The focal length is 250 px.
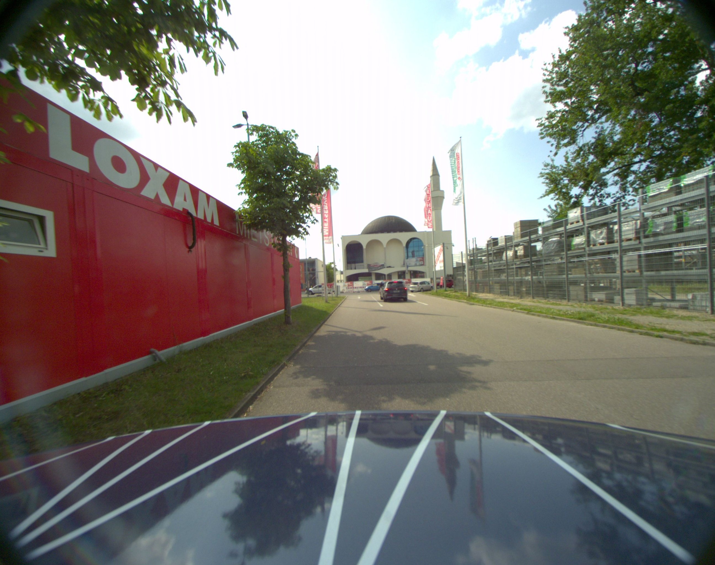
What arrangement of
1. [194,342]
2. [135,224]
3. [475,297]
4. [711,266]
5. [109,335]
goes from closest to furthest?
[109,335], [135,224], [194,342], [711,266], [475,297]

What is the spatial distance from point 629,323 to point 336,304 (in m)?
14.7

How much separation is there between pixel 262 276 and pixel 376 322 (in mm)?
4746

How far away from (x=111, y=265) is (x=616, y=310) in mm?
15002

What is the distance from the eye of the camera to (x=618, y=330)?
6886mm

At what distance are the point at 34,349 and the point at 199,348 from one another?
9.23 ft

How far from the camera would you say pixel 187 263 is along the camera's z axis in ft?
17.7

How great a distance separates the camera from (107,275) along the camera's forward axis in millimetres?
3672

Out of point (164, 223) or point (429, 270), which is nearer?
point (164, 223)

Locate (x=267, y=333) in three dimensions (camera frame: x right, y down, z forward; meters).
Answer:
(-2.80, 1.48, 7.65)

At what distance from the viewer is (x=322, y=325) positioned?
32.5 feet

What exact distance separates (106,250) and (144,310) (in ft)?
3.58

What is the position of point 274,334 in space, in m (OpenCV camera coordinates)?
(-2.58, 1.49, 7.67)

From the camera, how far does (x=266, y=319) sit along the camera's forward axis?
31.6 feet

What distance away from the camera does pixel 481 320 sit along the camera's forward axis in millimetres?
9628

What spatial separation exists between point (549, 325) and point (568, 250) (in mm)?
7676

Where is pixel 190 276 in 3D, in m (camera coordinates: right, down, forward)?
(-3.67, -0.19, 5.47)

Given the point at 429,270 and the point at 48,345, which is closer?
the point at 48,345

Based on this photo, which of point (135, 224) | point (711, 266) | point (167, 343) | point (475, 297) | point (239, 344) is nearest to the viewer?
point (135, 224)

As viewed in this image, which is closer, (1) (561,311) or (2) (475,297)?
(1) (561,311)

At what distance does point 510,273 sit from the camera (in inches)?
670

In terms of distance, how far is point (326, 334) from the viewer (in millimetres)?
8505

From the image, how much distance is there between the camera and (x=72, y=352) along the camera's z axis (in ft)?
10.4
